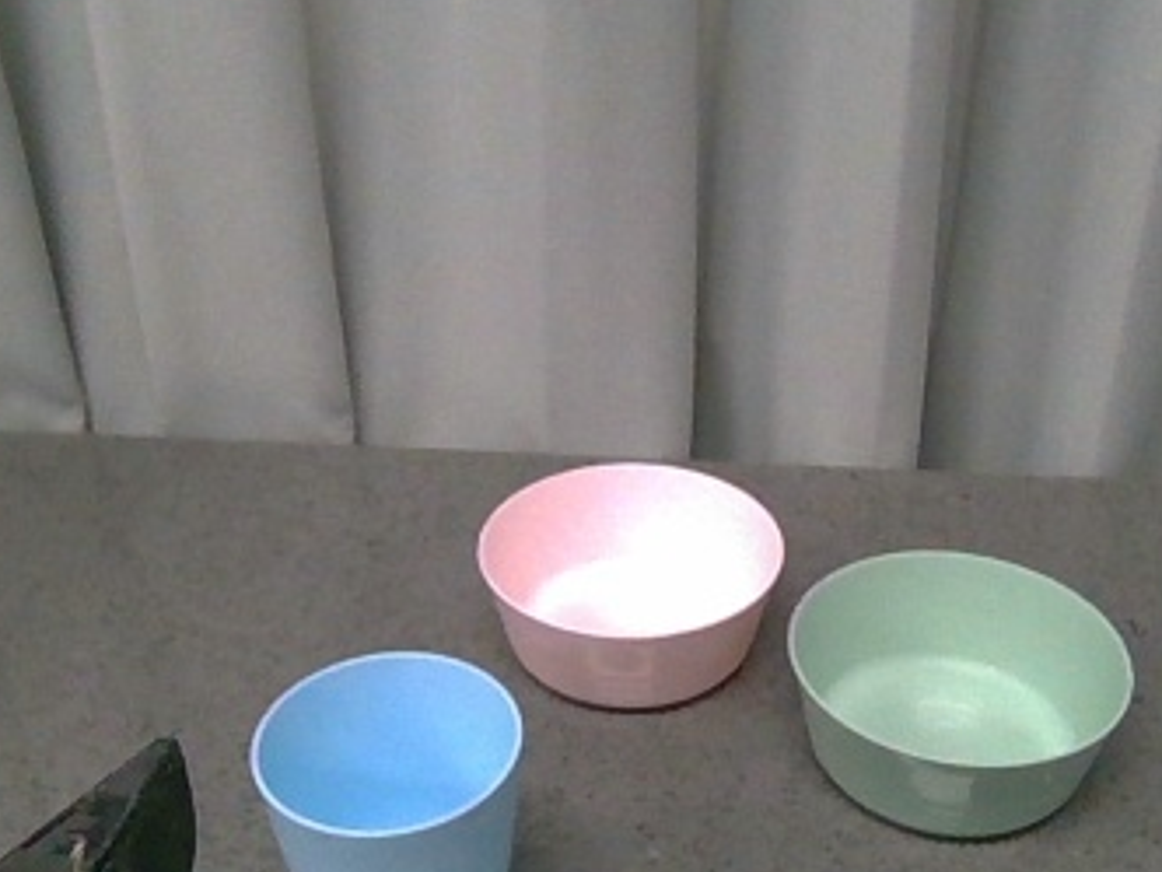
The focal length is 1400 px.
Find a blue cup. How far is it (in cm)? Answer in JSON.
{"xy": [383, 761], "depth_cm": 43.4}
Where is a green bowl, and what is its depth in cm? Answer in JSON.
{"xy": [964, 684], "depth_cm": 53.8}
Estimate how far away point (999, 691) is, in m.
0.531
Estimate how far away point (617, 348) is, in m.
0.674
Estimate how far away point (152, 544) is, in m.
0.632
